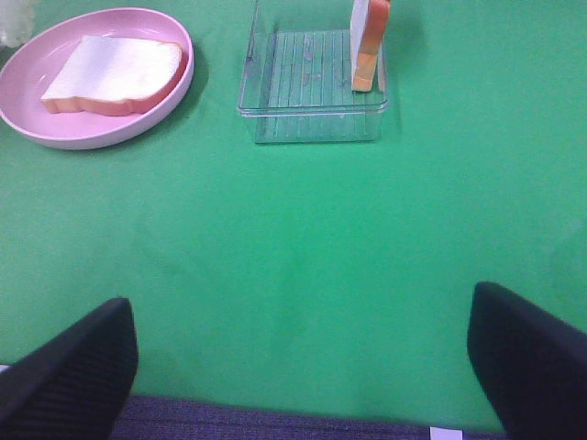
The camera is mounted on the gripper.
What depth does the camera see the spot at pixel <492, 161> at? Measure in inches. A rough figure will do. 16 in
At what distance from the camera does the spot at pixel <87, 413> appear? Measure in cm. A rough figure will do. 9 cm
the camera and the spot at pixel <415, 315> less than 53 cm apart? Yes
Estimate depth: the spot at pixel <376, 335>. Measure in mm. 321 mm
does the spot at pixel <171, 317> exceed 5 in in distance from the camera Yes
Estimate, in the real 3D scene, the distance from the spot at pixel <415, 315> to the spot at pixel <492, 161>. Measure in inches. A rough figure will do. 6 in
